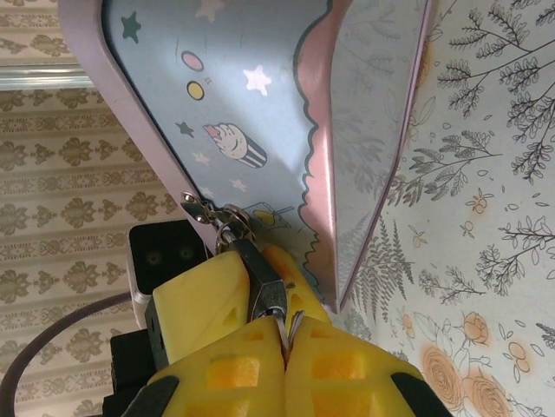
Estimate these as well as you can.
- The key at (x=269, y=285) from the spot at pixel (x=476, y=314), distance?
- ~5.6 inches
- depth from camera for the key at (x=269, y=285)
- ~4.1 inches
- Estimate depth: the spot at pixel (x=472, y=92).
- ~6.8 inches
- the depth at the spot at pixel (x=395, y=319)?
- ~10.8 inches
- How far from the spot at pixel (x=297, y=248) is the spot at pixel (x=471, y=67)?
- ~5.2 inches
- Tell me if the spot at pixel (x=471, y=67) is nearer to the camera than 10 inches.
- Yep
